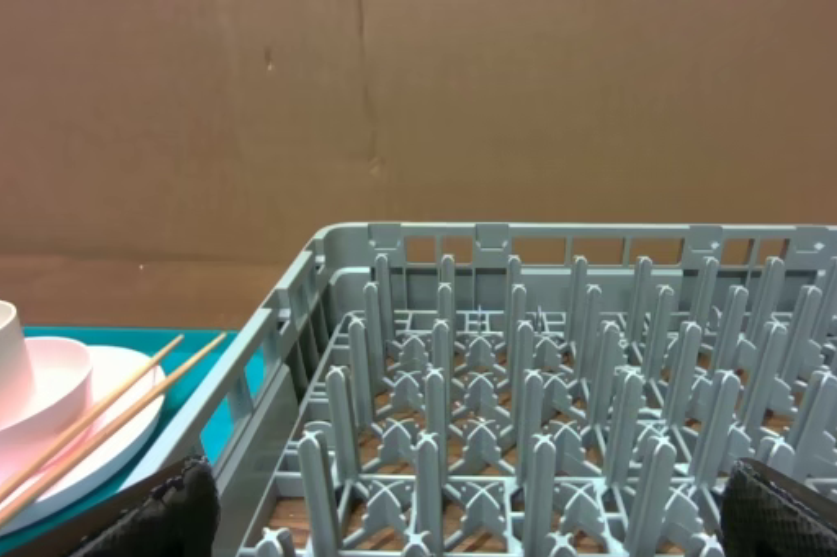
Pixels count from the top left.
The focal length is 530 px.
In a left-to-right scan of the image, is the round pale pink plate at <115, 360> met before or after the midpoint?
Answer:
before
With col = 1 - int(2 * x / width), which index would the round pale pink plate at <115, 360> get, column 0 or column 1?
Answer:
column 1
